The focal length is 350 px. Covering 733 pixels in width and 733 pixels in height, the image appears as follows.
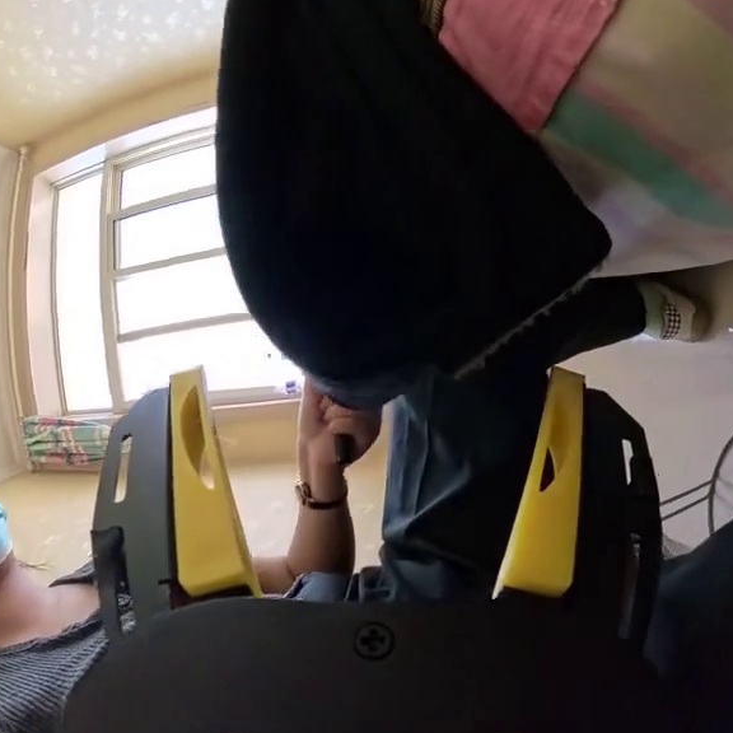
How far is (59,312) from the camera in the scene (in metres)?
1.625

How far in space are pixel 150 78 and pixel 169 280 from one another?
3.454ft

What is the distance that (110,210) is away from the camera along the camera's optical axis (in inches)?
60.84

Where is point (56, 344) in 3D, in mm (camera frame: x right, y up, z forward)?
(-1806, 127, 1623)

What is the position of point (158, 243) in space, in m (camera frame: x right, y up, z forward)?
(-1.062, 0.623, 1.587)

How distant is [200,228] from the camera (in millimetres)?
1573

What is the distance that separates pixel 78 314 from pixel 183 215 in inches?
33.56

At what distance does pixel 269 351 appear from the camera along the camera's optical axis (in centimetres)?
161.7

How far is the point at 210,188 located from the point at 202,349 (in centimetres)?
79.8

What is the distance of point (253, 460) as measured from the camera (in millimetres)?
1547

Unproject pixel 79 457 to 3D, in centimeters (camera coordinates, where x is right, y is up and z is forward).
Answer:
(-147.1, -46.6, 145.5)

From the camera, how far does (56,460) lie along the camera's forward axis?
4.749 ft

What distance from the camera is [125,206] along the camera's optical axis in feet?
5.173

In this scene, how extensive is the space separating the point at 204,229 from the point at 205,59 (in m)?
0.854

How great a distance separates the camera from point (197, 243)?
1.581m

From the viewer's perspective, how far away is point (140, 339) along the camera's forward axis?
162.7cm
